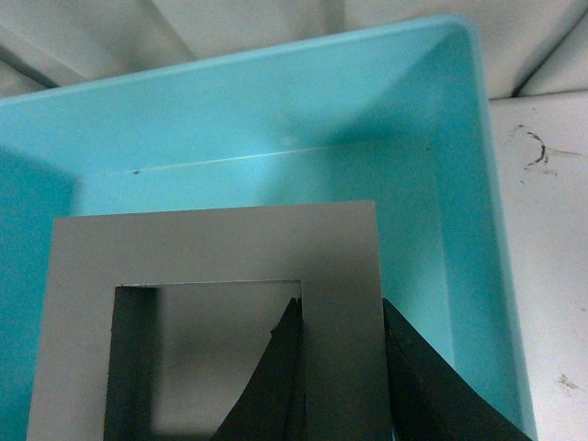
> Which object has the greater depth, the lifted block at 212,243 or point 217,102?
point 217,102
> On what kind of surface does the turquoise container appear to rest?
A pale, marked surface
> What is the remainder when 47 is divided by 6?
The remainder is 5
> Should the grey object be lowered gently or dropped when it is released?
Gently
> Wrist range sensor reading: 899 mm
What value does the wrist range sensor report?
899 mm
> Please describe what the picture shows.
A grey, blocky object with a rectangular recess is held by dark gripper fingers over a turquoise bin, which rests on a pale, marked surface.
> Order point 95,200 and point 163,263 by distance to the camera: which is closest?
point 163,263
